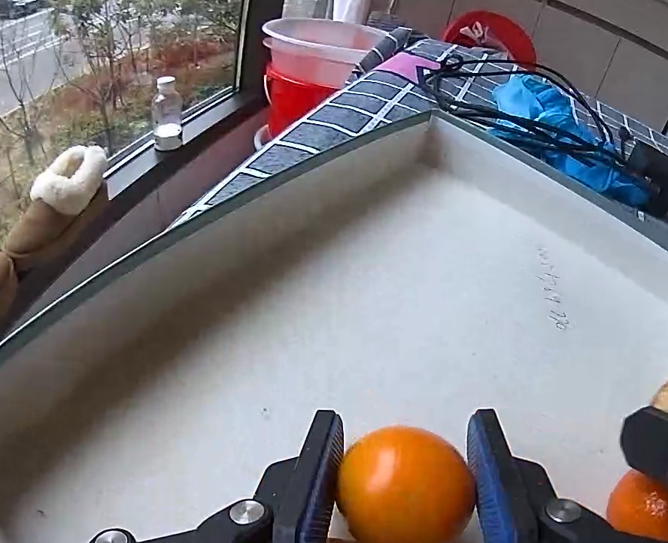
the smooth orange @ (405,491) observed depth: 0.086 m
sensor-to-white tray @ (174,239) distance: 0.140 m
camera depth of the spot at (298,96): 1.043 m
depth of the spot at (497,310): 0.185 m
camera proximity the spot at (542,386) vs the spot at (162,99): the spot at (542,386)
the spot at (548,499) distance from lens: 0.075 m
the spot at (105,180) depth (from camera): 0.842 m
